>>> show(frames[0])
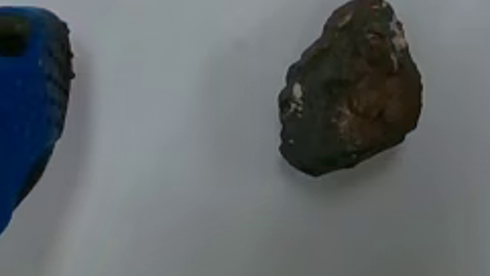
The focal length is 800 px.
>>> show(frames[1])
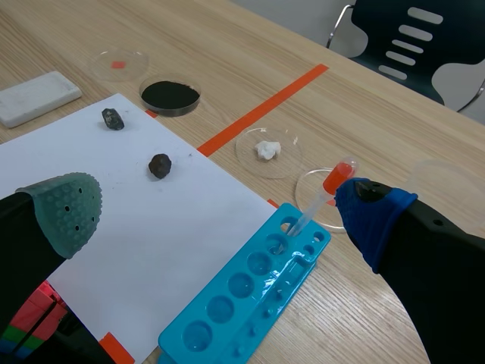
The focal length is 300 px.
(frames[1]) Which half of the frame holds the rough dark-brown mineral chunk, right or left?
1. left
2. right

1.

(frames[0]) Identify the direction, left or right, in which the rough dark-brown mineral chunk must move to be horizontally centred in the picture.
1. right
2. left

2.

